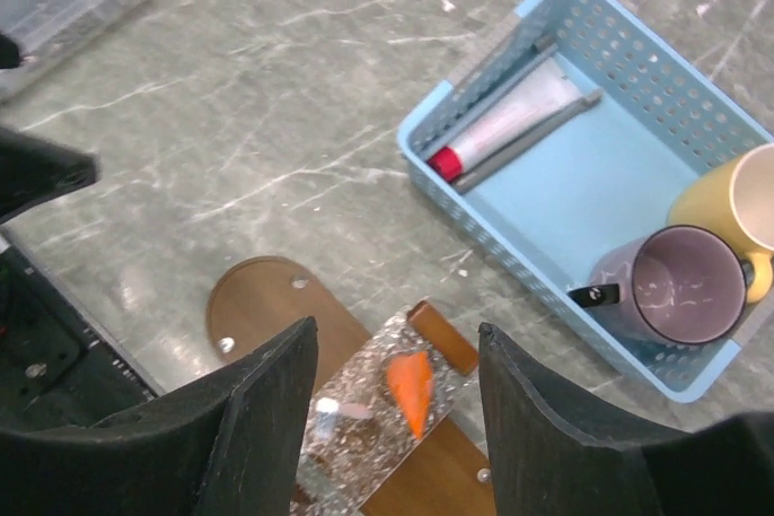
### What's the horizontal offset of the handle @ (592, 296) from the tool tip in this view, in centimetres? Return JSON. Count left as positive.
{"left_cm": -13.9}

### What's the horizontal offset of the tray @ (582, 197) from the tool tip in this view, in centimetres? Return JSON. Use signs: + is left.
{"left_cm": -16.0}

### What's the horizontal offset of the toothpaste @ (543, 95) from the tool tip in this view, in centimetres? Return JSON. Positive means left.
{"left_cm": -12.3}

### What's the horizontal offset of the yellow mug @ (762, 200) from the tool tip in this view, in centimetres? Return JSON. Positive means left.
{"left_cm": -28.1}

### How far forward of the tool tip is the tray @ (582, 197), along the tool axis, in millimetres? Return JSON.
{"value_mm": 259}

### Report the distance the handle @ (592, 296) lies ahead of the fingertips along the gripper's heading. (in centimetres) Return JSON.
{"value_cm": 13.9}

